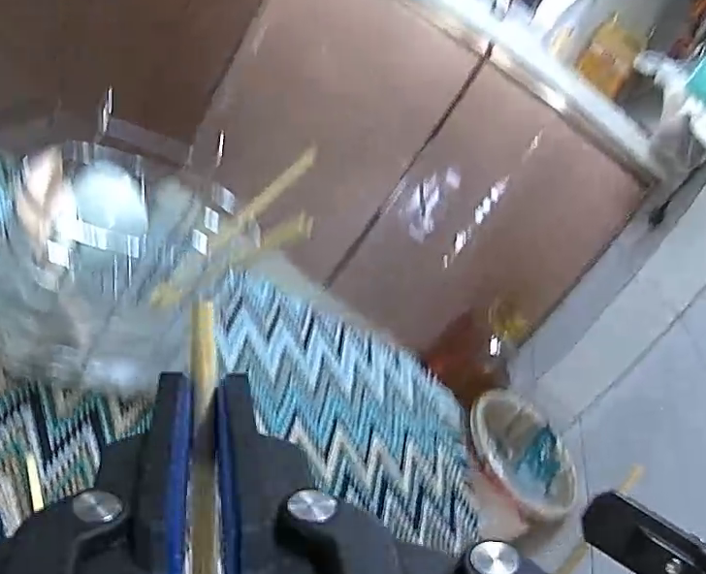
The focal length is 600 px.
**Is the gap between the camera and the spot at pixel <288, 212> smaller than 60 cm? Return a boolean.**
false

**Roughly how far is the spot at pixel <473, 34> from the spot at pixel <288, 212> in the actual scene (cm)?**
Roughly 57.0 cm.

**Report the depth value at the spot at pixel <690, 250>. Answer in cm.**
Roughly 99.3 cm.

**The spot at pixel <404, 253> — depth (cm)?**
I'd say 132.2 cm.

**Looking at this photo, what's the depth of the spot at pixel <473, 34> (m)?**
Close to 1.089 m.

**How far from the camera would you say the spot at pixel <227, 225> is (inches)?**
The depth is 13.4 in.

